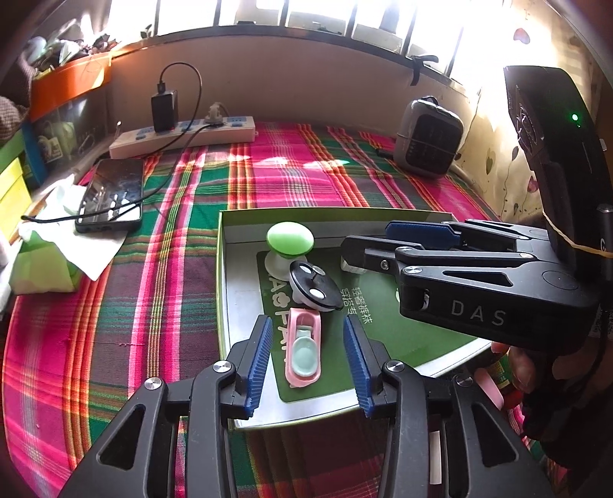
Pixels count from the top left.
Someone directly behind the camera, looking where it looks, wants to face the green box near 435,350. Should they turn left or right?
right
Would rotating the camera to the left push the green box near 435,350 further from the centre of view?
yes
